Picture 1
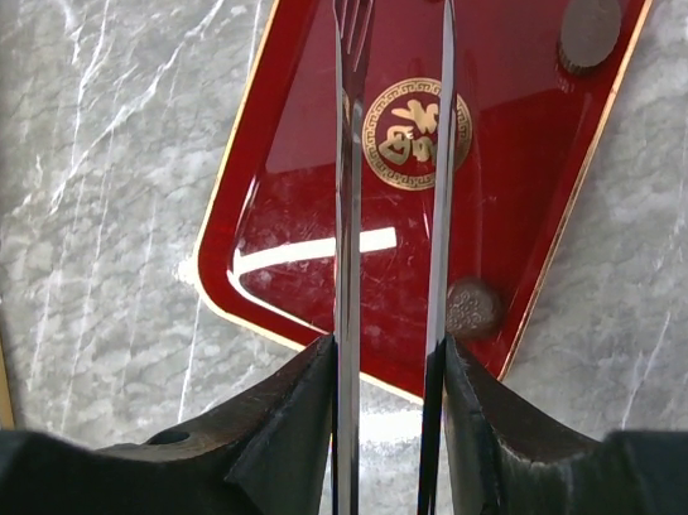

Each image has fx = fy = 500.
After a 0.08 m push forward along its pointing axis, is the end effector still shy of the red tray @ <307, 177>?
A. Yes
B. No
A
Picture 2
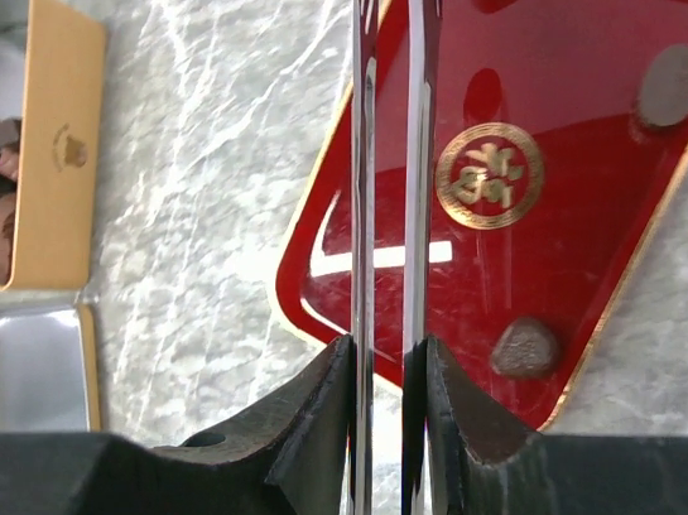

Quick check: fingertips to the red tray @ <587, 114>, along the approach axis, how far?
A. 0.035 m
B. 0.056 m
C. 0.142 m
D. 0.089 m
C
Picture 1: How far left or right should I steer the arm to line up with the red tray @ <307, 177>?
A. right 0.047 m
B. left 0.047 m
B
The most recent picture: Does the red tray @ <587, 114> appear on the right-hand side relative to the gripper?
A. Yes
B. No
A
